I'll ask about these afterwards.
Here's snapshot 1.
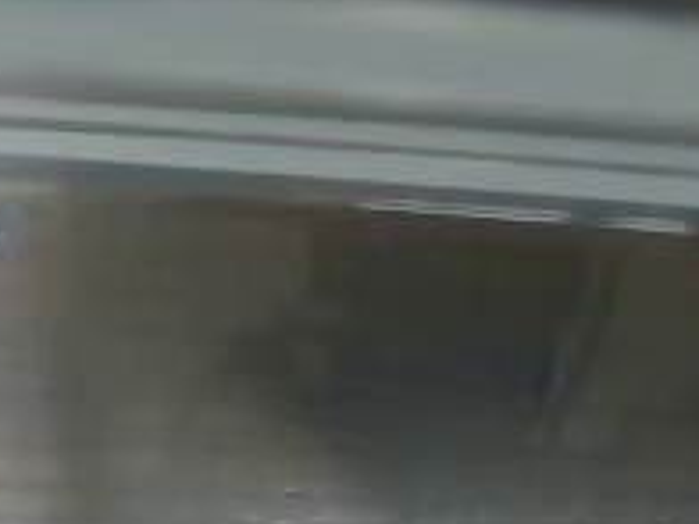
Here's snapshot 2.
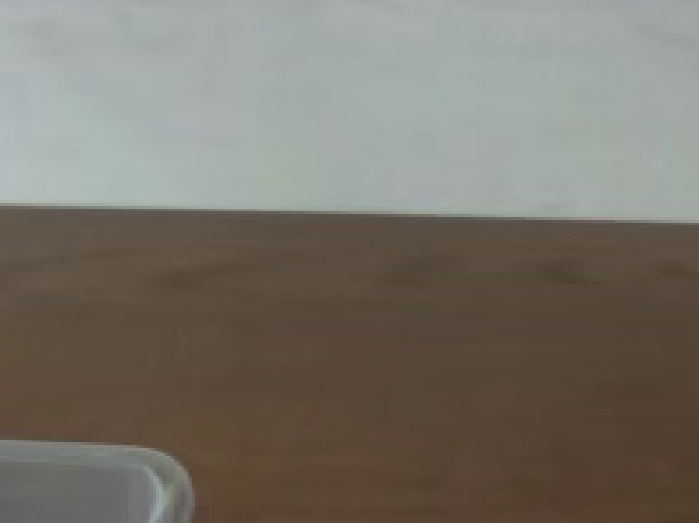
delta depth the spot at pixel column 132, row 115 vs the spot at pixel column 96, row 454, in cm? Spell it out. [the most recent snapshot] thirty-five centimetres
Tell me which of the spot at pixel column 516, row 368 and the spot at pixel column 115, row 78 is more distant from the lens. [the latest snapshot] the spot at pixel column 115, row 78
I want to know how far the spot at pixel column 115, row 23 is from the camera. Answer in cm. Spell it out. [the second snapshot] fifty-seven centimetres
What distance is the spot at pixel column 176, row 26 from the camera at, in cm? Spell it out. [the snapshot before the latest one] thirteen centimetres
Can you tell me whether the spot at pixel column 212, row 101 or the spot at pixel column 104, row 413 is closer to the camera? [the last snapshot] the spot at pixel column 104, row 413
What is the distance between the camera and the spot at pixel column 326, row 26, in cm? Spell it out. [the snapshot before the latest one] twelve centimetres
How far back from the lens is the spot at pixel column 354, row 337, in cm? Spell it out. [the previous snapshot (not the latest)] thirteen centimetres
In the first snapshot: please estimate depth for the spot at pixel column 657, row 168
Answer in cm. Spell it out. twelve centimetres
